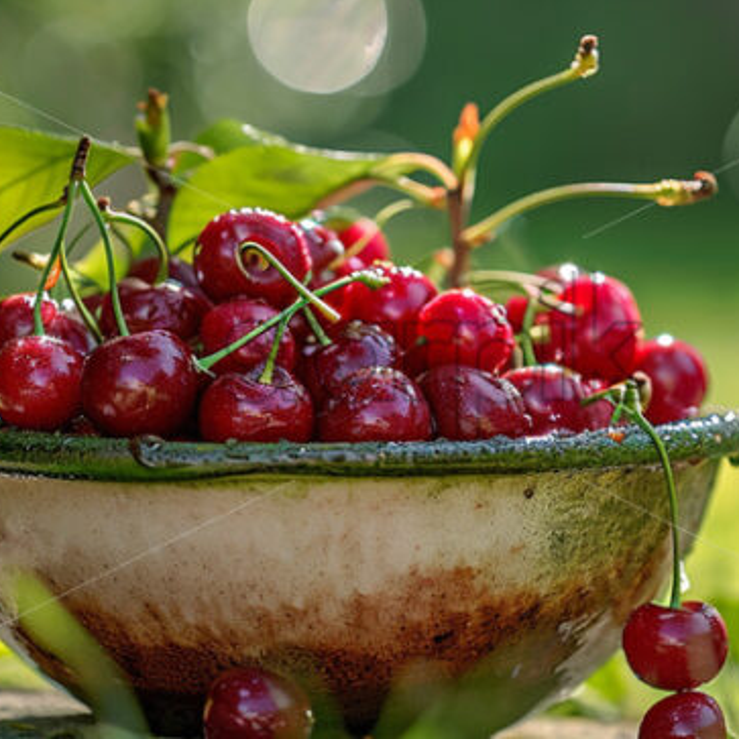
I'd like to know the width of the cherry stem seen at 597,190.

3 mm

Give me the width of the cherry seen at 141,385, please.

Just about 24 mm.

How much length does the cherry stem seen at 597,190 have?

Best guess, 56 mm.

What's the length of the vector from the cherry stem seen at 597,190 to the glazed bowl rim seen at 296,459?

Just about 121 mm.

